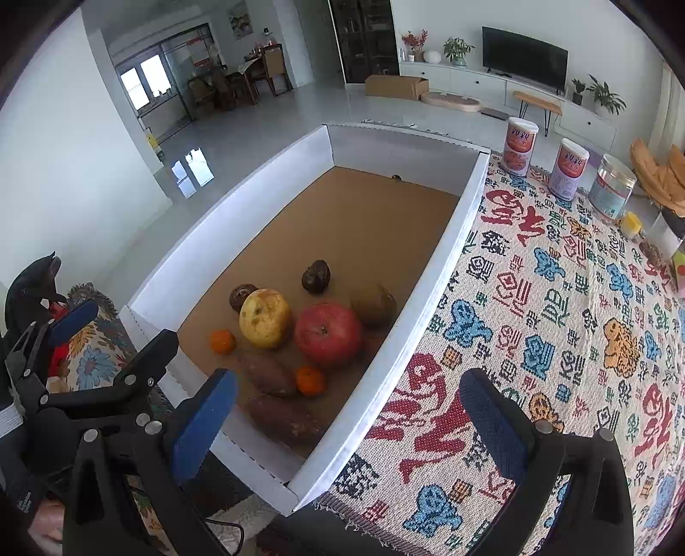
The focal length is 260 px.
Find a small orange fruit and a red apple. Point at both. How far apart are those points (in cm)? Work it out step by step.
Small orange fruit: at (310, 381), depth ~ 25.2 cm
Red apple: at (326, 329), depth ~ 24.4 cm
Gap across the image ~ 5.7 cm
Depth gap = 25.2 - 24.4 = 0.8 cm
Straight-line distance = sqrt(gap across the image**2 + depth gap**2) = sqrt(5.7**2 + 0.8**2) = 5.8 cm
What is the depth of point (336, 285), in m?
0.339
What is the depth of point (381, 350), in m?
0.186
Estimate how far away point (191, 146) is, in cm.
251.2
